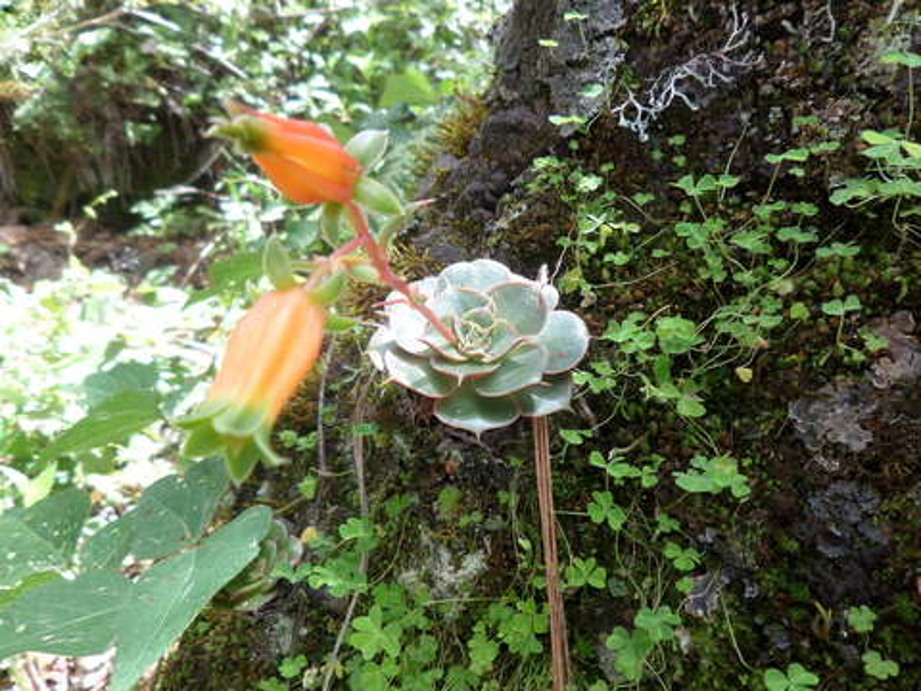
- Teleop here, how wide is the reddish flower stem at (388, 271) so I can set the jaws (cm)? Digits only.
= 0.4
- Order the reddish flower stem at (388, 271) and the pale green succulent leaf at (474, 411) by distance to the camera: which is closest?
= reddish flower stem
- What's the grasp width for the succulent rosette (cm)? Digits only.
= 6.6
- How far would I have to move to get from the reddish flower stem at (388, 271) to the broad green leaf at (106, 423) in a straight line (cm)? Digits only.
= 16.8
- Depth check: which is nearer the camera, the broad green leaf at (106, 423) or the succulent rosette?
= succulent rosette
